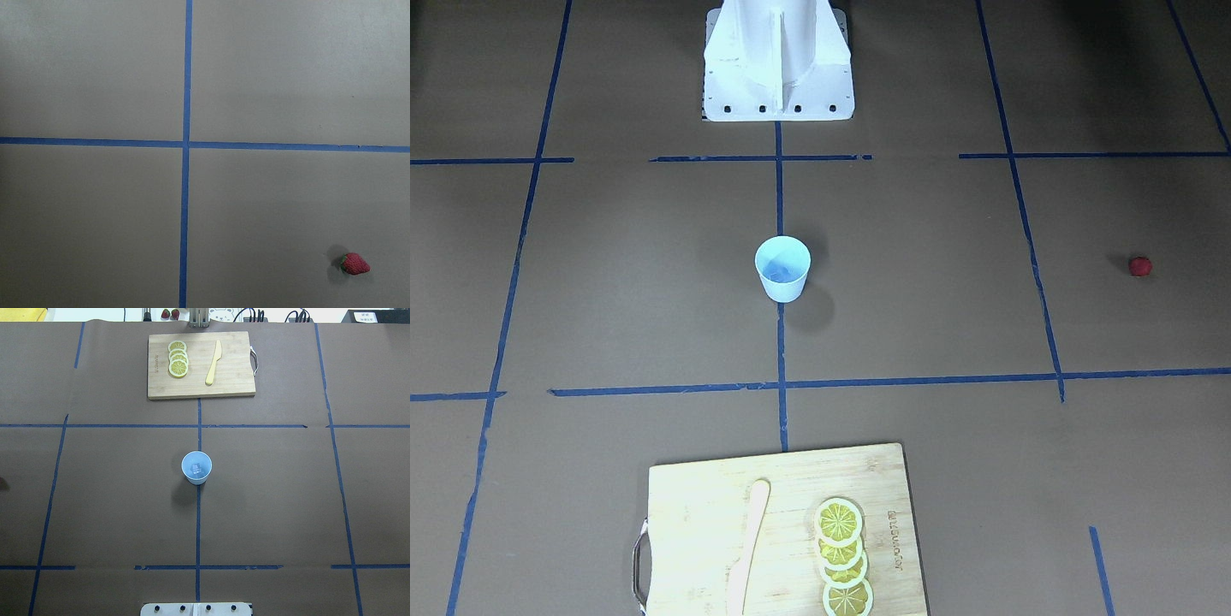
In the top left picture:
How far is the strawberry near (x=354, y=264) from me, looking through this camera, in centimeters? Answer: roughly 41.1 cm
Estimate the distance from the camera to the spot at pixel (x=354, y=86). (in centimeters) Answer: roughly 46.7 cm
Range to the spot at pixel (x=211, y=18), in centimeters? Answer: roughly 46.6 cm
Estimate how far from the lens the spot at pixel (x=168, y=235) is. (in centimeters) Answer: roughly 43.2 cm
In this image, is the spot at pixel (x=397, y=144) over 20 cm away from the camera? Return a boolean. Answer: true
